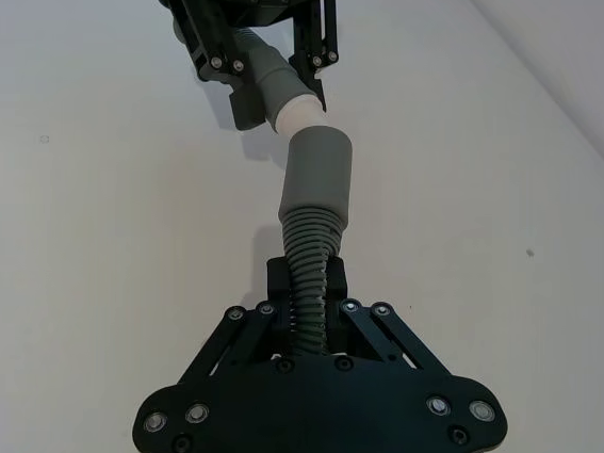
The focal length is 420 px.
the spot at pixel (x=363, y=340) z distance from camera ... 14.0 centimeters
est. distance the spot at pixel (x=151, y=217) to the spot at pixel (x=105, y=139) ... 7.3 centimeters
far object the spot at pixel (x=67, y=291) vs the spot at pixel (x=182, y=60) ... The spot at pixel (x=182, y=60)
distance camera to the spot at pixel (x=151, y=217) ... 26.5 centimeters
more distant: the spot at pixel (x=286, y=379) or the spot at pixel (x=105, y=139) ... The spot at pixel (x=105, y=139)
